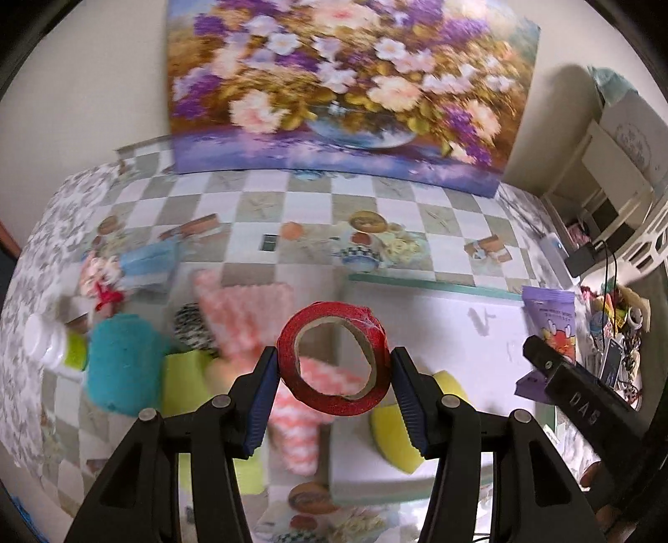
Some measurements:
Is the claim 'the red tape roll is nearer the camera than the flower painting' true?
yes

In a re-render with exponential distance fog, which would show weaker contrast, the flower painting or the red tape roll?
the flower painting

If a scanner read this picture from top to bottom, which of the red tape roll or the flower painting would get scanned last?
the red tape roll

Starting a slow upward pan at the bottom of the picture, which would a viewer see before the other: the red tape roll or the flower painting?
the red tape roll

